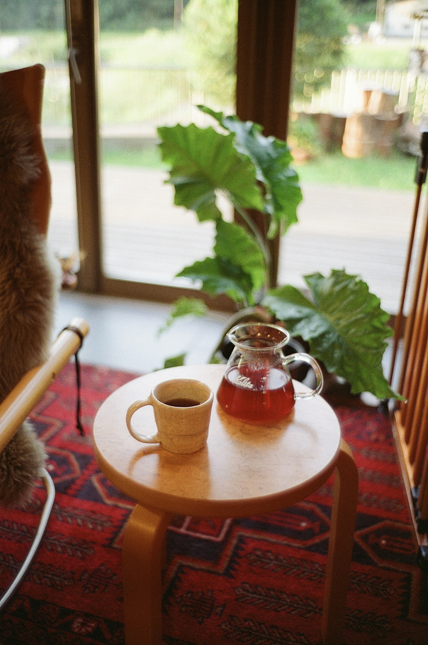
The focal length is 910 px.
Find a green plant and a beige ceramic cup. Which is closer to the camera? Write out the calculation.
Green plant: pixel (248, 255), depth: about 178.4 cm
Beige ceramic cup: pixel (176, 416), depth: about 120.4 cm
Comparison: 120.4 < 178.4
Answer: beige ceramic cup
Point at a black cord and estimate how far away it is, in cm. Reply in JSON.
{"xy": [77, 376], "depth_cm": 155.4}
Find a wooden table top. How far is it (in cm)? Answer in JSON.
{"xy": [225, 456], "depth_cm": 123.9}
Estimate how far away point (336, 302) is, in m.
1.605
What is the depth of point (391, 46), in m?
2.100
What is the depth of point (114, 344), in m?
2.281
